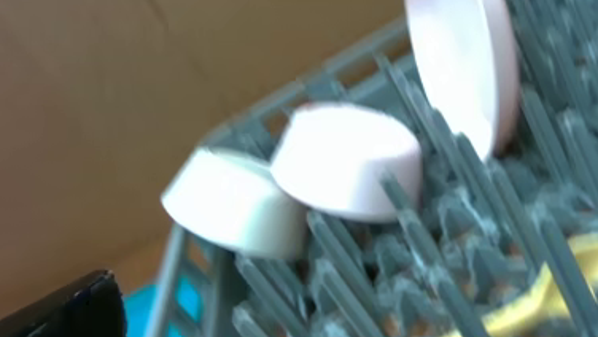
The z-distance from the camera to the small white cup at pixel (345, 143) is 36.6 cm.
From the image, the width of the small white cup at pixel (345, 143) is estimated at 10.8 cm.
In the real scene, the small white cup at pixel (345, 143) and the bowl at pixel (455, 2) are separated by 14.9 cm, point to point.
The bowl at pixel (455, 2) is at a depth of 41.6 cm.
